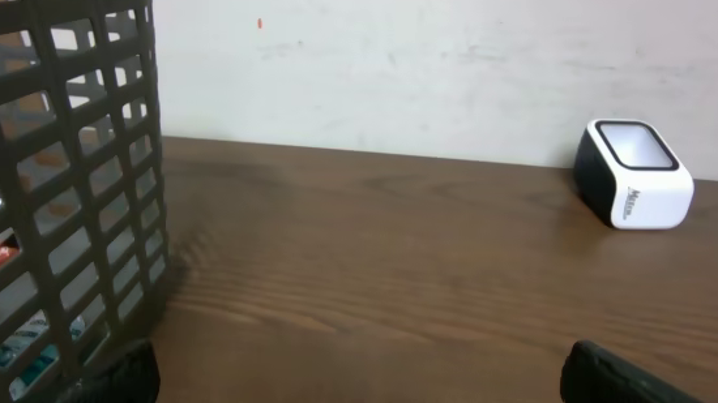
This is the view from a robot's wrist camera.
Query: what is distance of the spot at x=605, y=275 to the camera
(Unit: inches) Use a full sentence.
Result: Along the camera's viewing axis, the spot at x=605, y=275 is 15.5 in out.
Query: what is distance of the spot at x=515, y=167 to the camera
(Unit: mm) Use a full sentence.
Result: The depth of the spot at x=515, y=167 is 597 mm.
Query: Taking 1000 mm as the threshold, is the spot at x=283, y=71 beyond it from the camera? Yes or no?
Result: No
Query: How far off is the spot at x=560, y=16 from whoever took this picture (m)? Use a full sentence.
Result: The camera sees the spot at x=560, y=16 at a depth of 0.513 m.
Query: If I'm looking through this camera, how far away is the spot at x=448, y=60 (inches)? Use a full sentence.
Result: In camera coordinates, the spot at x=448, y=60 has a depth of 21.7 in.
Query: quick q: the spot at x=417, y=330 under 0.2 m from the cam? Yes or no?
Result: No
